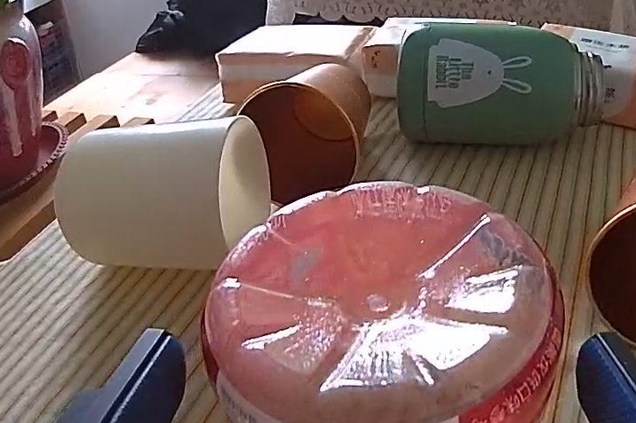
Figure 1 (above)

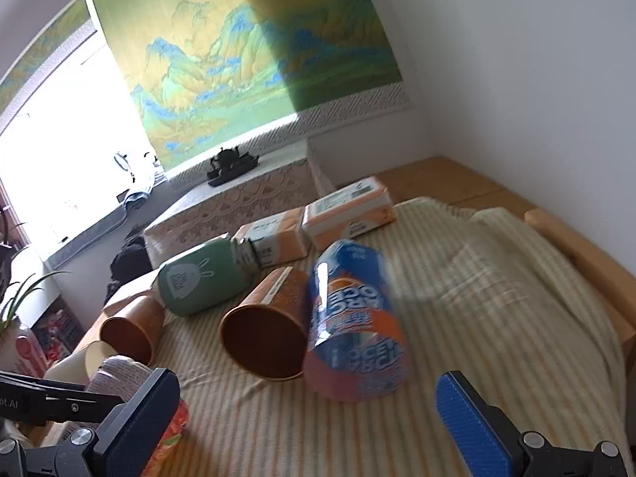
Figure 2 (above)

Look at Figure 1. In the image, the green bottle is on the right.
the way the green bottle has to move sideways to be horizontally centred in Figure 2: right.
